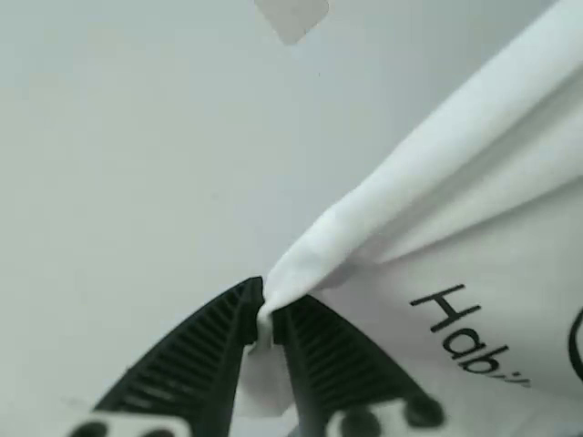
Say the depth of the spot at pixel (422,37).
=> Roughly 38.2 cm
So how far away from us is the spot at pixel (399,115) in this picture?
=> Roughly 39.7 cm
Need depth of the spot at pixel (453,19) from the camera.
=> Roughly 38.5 cm
For this image, determine the depth of the spot at pixel (404,108).
=> Roughly 39.6 cm
Find the depth of the spot at pixel (418,21).
=> Roughly 37.9 cm
